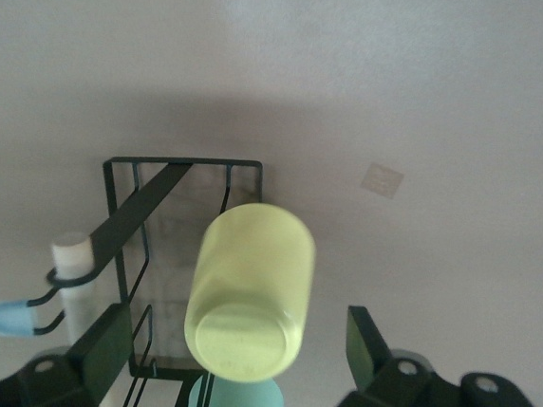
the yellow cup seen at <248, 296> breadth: 64 mm.
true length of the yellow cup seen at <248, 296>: 104 mm.
